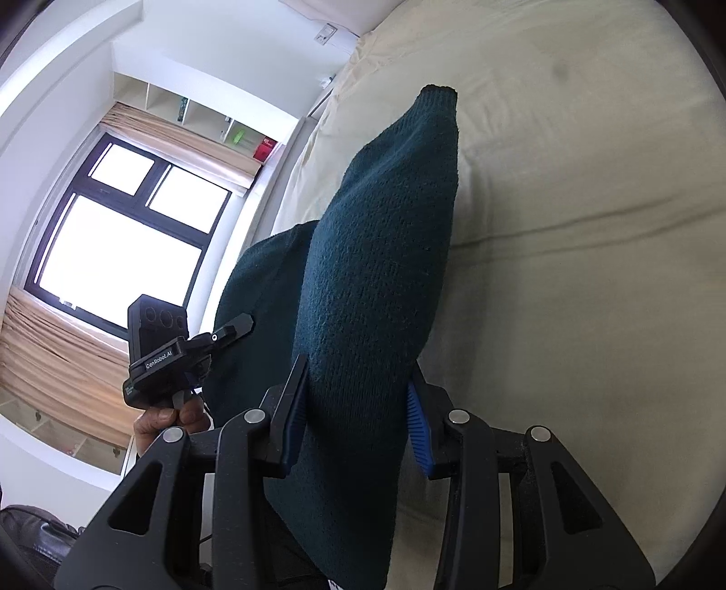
Identify whichever of the garment at (385, 250) and the surface at (183, 154) lies farther from the camera. Answer in a sentence.
The more distant is the surface at (183, 154).
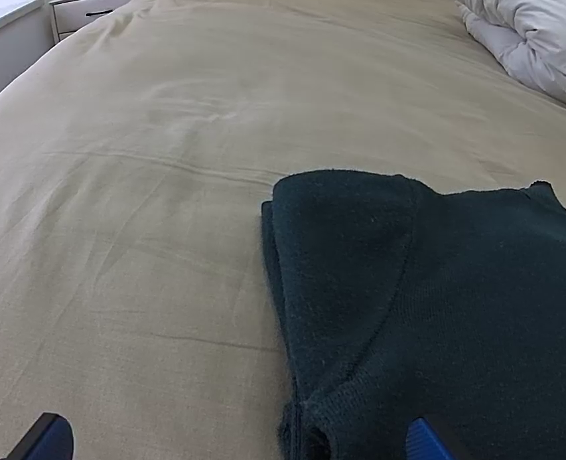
Identify whichever of the beige bed sheet at (77, 209) and the bedside table at (97, 3) lies farther from the camera. Answer in a sentence.
The more distant is the bedside table.
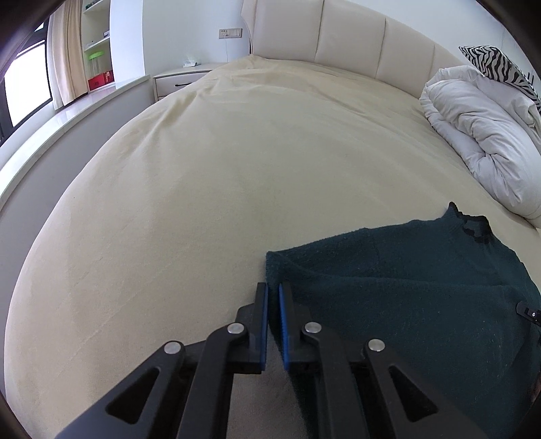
Identify whichever of the bed at (203, 189) and the surface at (189, 98) lies farther from the camera. Answer in a sentence.
The more distant is the surface at (189, 98).
